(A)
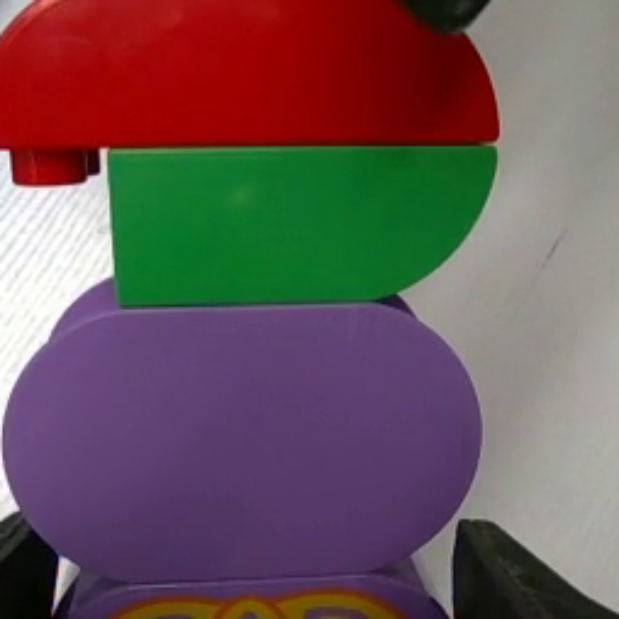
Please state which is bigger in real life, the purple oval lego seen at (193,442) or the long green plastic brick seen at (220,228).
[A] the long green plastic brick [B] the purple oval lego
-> [B]
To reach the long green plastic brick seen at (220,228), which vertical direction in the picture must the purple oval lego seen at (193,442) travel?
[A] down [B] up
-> [B]
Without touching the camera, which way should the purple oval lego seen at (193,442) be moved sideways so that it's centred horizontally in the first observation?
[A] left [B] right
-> [B]
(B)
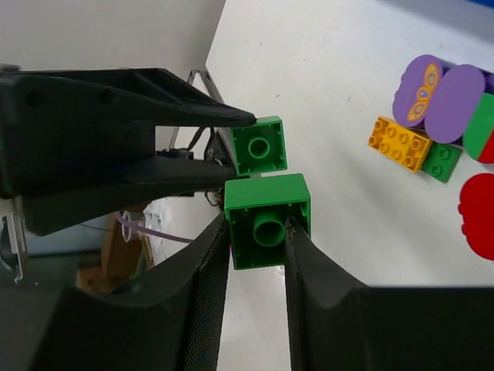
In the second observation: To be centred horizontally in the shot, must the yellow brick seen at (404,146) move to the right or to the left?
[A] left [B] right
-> [A]
